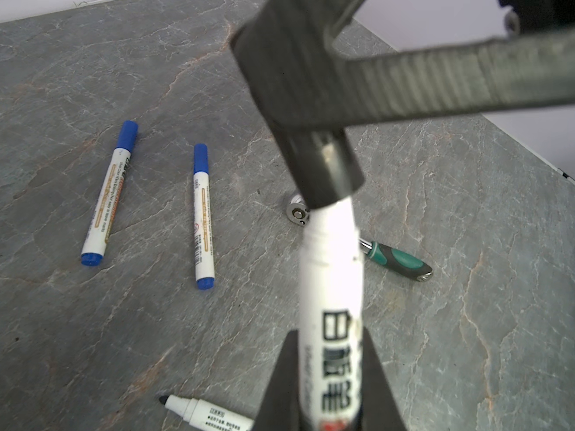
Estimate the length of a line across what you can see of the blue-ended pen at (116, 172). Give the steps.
Actual span ~ 13.6 cm
Edges: (88, 265), (132, 121)
Span in pixels = sqrt((132 - 88)**2 + (265 - 121)**2) = 151 px
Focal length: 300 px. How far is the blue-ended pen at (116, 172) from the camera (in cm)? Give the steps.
Distance = focal length * actual span / span in pixels = 300 * 13.6 / 151 = 27.0 cm
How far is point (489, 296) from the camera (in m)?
0.30
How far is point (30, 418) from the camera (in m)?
0.18
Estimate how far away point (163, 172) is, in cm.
28.8
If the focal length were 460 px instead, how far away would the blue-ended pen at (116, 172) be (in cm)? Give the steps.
Distance = focal length * actual span / span in pixels = 460 * 13.6 / 151 = 41.4 cm
